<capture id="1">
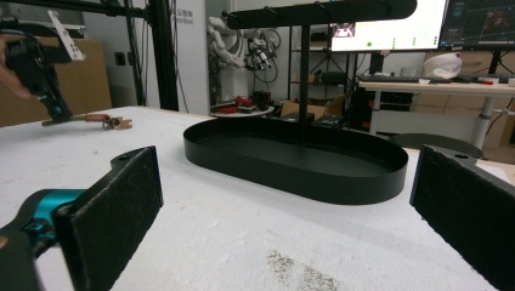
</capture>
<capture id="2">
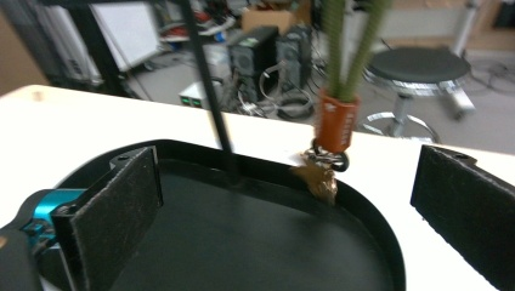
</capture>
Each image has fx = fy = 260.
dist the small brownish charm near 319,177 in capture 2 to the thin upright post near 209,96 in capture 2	0.10m
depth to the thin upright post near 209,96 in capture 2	0.18m
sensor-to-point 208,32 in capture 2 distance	2.62m
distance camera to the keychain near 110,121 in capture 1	0.49m
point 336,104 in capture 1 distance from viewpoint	2.63m
